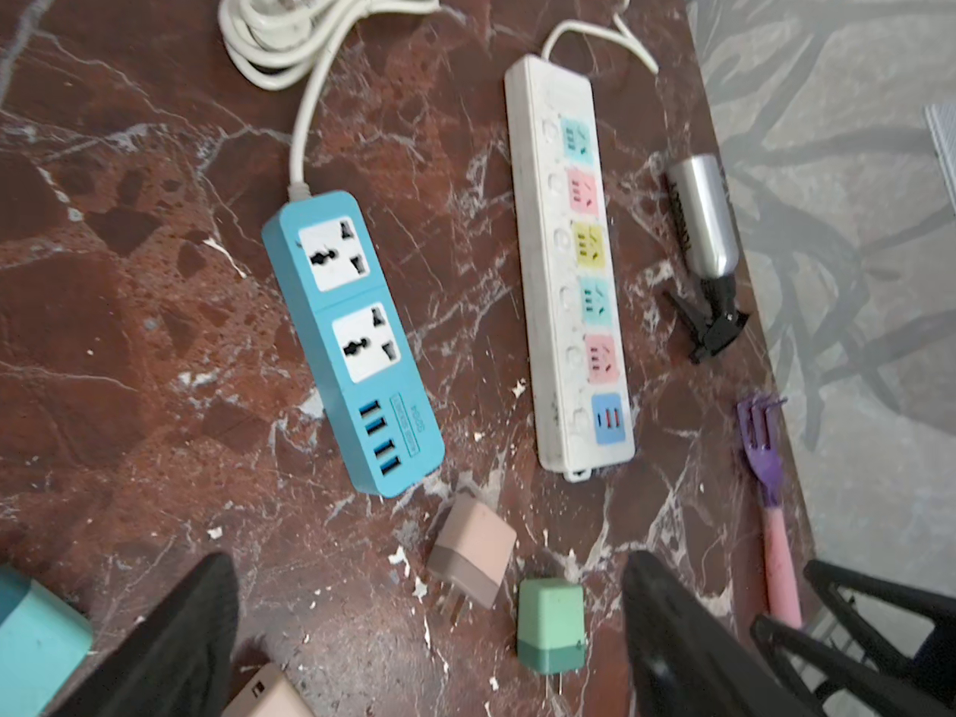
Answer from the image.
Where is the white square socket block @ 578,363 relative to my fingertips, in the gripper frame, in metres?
0.112 right, then 0.127 down, then 0.253 forward
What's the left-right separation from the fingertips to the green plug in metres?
0.081 right
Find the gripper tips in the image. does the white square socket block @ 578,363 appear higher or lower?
higher
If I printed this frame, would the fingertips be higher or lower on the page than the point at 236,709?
higher
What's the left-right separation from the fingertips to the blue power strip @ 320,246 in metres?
0.058 left
